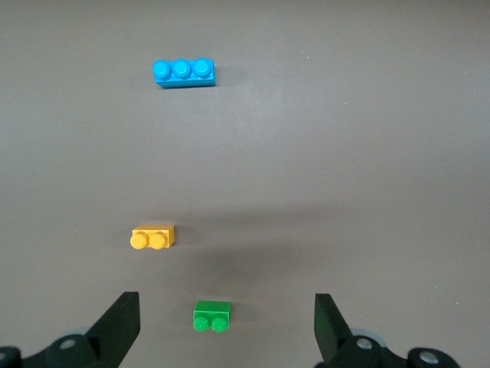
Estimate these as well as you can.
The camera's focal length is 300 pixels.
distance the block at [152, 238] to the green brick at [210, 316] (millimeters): 172
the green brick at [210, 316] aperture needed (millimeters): 65
